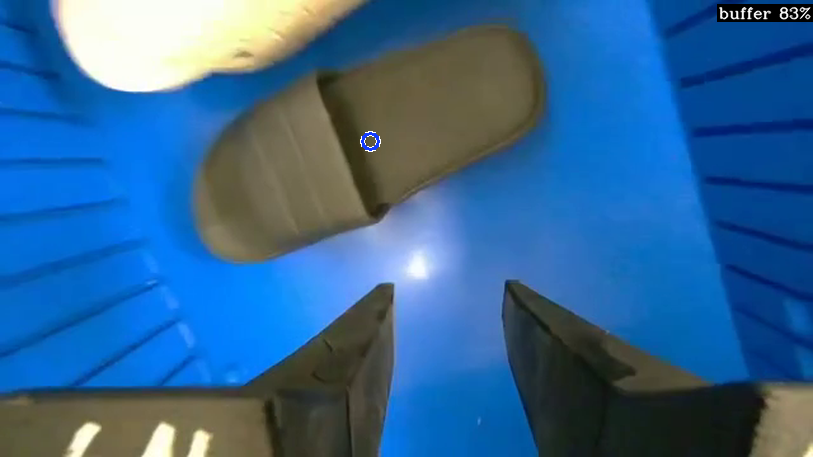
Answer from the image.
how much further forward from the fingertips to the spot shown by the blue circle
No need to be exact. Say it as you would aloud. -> sixteen centimetres
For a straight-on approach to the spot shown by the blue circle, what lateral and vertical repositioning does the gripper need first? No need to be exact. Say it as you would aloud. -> four centimetres left, two centimetres up
